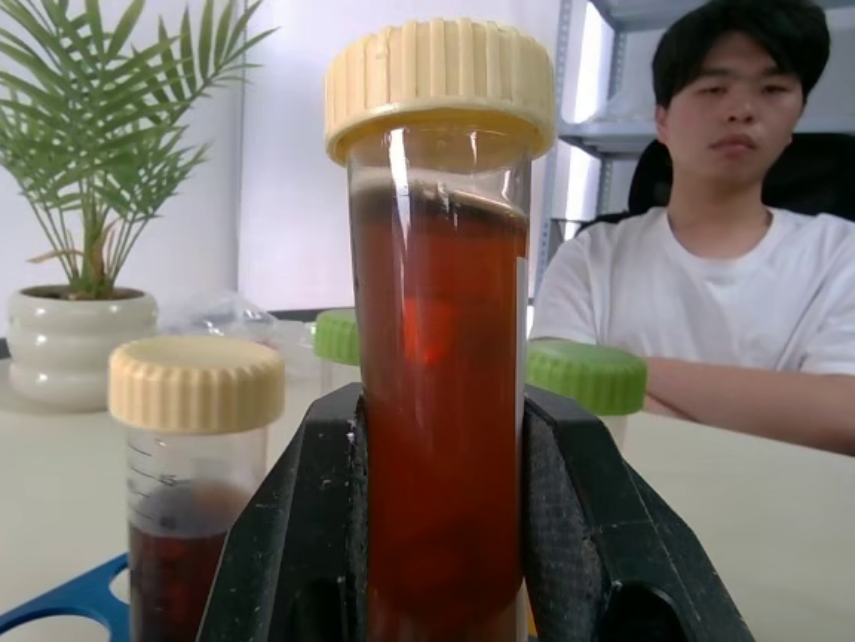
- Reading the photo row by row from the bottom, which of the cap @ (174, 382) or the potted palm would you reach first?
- The cap.
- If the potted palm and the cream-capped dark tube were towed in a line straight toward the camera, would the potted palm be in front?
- No.
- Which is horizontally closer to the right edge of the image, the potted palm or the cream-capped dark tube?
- The cream-capped dark tube.
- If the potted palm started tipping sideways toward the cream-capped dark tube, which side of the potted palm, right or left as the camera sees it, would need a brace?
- Right.
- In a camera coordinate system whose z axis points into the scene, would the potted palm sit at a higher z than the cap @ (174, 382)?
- Yes.
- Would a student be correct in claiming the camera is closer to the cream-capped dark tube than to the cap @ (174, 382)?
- Yes.
